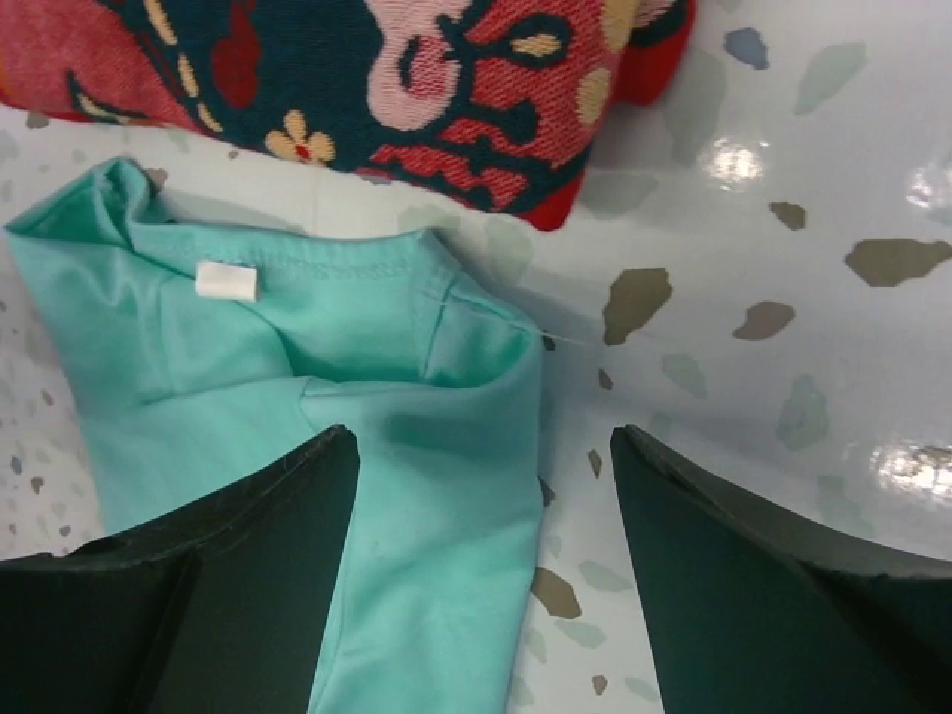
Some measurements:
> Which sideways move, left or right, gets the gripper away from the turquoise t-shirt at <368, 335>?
right
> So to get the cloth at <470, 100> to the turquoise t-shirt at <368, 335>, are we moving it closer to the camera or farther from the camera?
farther
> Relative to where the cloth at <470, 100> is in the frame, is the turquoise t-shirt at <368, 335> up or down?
down
